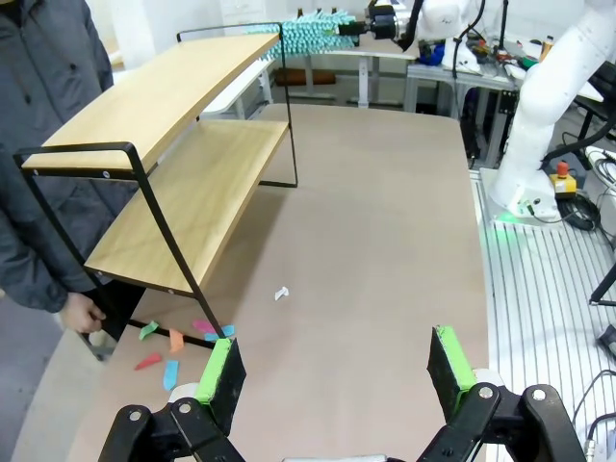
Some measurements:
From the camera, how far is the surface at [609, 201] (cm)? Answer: 85.7
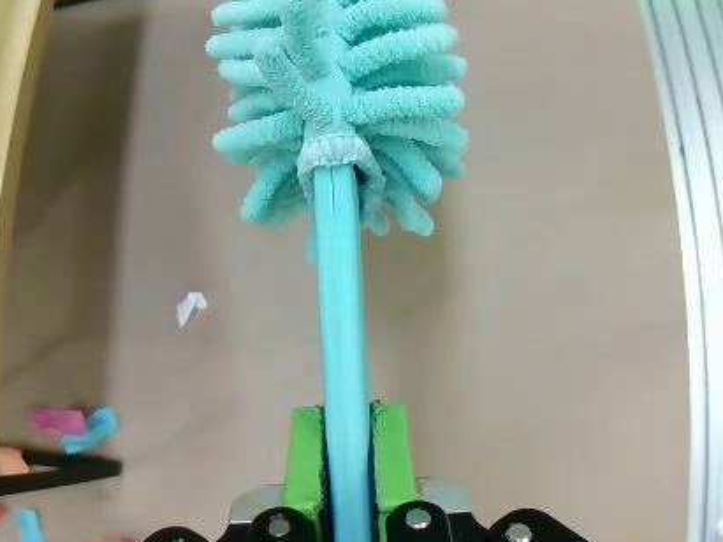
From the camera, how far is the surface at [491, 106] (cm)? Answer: 44.5
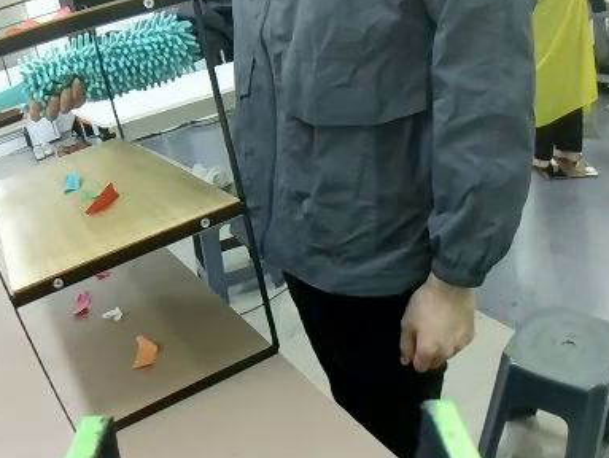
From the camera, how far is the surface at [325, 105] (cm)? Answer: 57.7
